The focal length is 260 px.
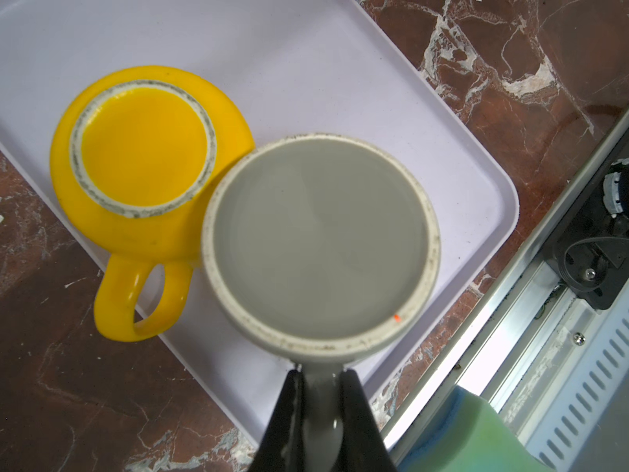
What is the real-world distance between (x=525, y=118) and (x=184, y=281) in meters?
0.312

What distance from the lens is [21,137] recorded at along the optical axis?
0.635ft

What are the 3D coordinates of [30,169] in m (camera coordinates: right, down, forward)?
(-0.193, -0.043, 0.188)

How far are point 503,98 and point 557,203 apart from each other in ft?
0.342

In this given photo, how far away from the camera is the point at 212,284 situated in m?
0.073

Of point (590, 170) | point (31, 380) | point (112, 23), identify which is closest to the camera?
point (31, 380)

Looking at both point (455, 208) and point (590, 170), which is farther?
point (590, 170)

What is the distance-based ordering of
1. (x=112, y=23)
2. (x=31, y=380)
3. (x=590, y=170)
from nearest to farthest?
1. (x=31, y=380)
2. (x=112, y=23)
3. (x=590, y=170)

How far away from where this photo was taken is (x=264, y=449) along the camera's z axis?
0.057 meters

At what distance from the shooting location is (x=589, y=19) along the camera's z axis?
26.6cm

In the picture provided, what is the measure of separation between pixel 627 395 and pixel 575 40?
0.317 m

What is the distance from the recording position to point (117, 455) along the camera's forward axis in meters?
0.177

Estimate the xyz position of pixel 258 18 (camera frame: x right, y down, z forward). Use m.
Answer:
(-0.046, -0.171, 0.223)

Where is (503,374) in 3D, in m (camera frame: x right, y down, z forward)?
(0.154, 0.105, 0.209)

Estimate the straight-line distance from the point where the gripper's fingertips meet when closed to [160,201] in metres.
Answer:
0.087

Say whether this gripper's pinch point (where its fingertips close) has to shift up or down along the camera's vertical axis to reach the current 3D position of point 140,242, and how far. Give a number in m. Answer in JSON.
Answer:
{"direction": "up", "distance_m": 0.048}

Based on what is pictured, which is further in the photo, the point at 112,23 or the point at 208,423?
the point at 112,23

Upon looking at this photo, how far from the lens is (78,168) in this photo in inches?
3.95

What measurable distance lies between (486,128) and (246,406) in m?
0.293

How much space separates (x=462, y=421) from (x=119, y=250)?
0.740 ft

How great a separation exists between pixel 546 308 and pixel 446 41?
24.2 centimetres

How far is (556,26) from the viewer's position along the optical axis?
26.1 cm

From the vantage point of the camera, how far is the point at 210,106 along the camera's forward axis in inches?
4.31

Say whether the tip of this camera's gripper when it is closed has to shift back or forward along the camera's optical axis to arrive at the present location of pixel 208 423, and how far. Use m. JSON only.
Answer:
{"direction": "forward", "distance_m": 0.090}

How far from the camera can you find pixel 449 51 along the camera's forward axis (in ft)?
0.797

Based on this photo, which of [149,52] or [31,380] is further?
[149,52]

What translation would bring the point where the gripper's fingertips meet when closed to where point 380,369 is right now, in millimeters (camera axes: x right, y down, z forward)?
(46, 42, 101)
